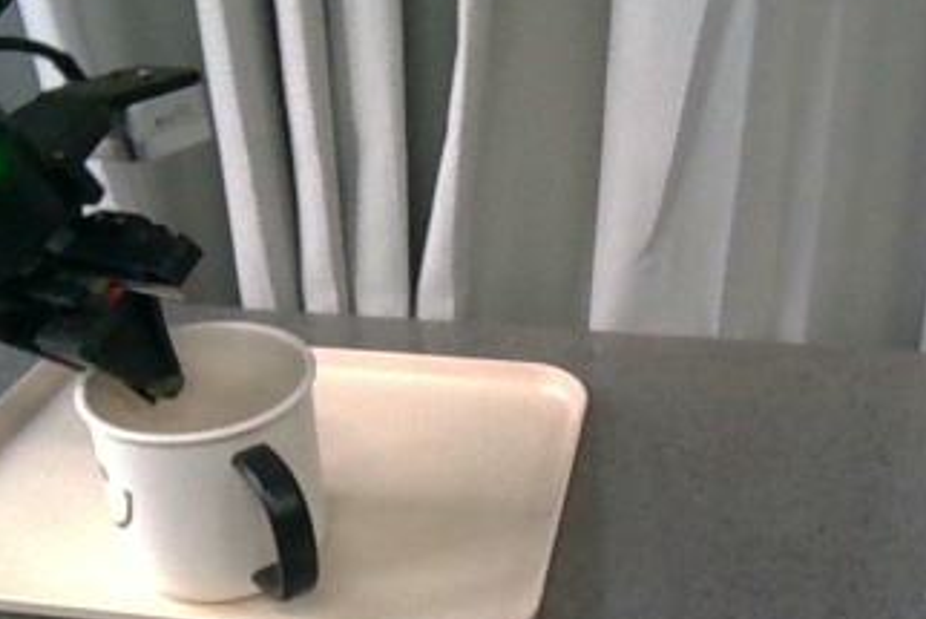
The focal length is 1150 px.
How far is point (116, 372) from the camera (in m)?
0.446
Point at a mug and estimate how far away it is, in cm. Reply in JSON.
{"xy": [194, 502], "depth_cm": 43.3}
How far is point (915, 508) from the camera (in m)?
0.534
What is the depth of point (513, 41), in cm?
60.1
